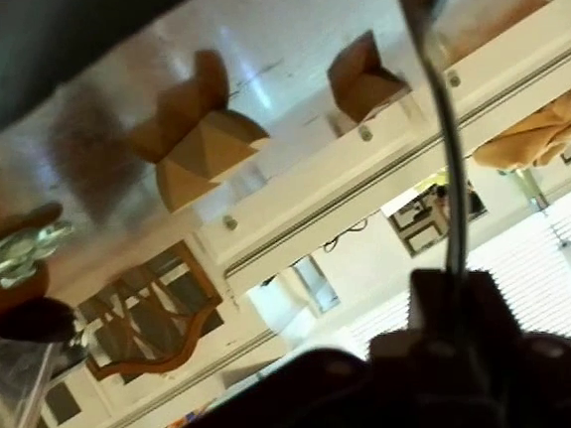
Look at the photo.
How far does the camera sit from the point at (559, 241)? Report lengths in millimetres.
2117 millimetres

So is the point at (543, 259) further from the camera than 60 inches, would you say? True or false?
true

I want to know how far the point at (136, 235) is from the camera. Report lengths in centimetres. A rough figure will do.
55 centimetres

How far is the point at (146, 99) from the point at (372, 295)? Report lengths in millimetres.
1941 millimetres

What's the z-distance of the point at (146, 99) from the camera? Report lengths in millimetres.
261 millimetres

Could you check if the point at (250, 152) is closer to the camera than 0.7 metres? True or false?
true

